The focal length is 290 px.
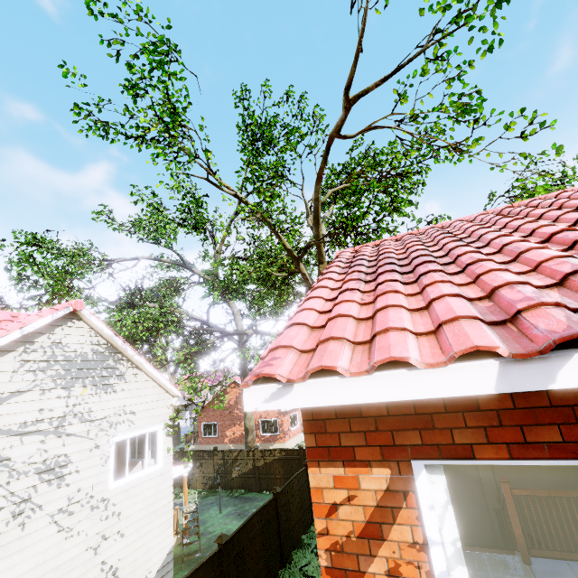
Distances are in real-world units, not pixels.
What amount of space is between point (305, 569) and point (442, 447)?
11644 mm

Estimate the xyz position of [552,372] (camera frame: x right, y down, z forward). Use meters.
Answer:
(1.67, 0.53, 1.84)

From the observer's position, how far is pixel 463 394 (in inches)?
78.8

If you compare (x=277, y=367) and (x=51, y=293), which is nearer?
(x=277, y=367)

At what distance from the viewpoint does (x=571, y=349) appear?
1.85 metres

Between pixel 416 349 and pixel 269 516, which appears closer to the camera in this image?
pixel 416 349

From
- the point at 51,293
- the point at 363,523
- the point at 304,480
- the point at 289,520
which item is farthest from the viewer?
the point at 51,293

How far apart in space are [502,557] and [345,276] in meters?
4.83

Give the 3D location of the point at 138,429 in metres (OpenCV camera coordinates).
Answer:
(-5.16, 4.82, 9.91)

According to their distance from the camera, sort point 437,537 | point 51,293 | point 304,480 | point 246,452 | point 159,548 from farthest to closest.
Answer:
1. point 246,452
2. point 51,293
3. point 304,480
4. point 159,548
5. point 437,537

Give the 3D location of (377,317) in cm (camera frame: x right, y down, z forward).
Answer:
(92, 29, 299)

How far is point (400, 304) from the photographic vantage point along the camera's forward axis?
121 inches

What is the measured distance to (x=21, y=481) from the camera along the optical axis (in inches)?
273

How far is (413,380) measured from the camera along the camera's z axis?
84.4 inches

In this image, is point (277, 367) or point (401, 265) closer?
point (277, 367)

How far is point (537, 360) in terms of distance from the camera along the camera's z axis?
1.88 m

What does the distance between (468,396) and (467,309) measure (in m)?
0.76

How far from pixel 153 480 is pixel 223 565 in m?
3.66

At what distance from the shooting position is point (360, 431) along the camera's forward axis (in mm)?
2791

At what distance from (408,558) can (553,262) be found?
3.05 metres

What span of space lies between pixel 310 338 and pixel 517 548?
484 centimetres

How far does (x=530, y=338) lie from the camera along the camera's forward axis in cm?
200

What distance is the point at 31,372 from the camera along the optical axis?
297 inches
